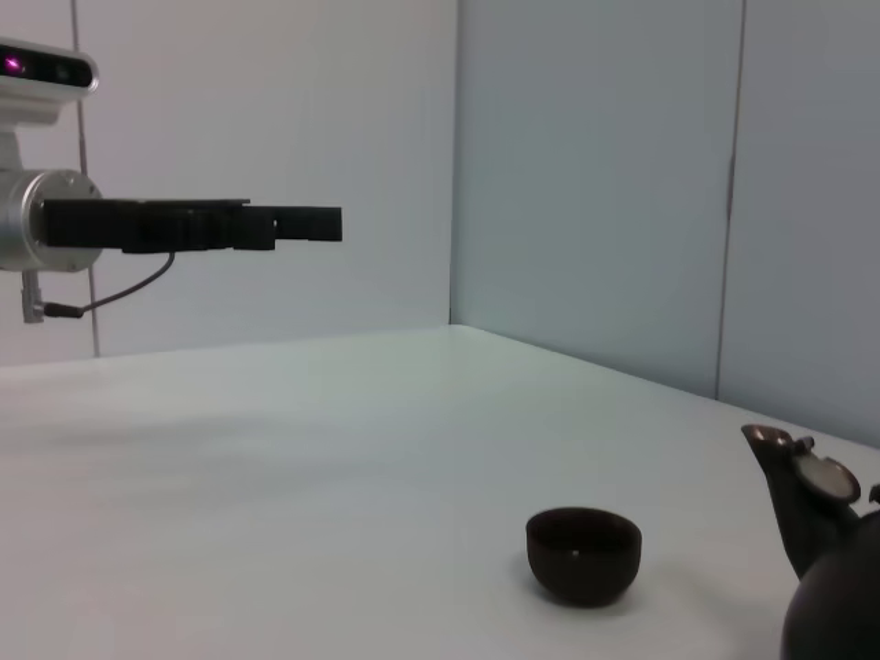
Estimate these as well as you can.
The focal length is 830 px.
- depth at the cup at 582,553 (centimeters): 35.6
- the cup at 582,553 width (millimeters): 49
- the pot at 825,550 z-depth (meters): 0.294
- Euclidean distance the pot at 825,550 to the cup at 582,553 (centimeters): 9.9
